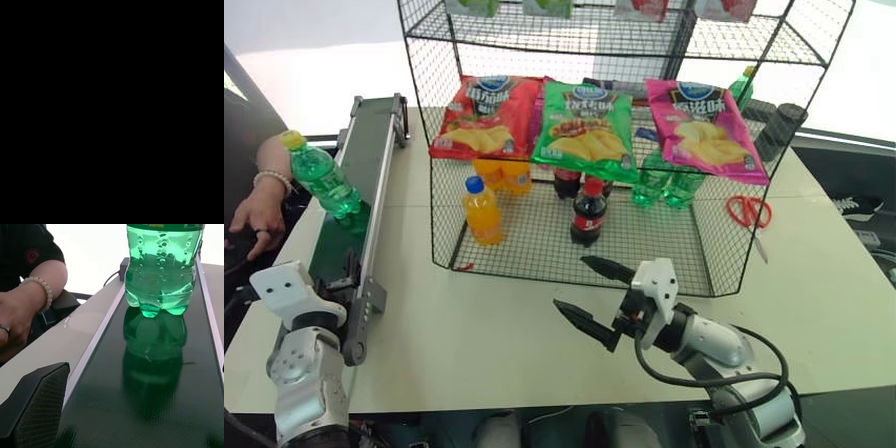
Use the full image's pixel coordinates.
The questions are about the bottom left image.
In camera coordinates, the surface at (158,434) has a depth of 96 millimetres.
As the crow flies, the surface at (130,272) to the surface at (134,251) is 19 millimetres.
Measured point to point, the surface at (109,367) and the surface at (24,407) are 82 millimetres apart.
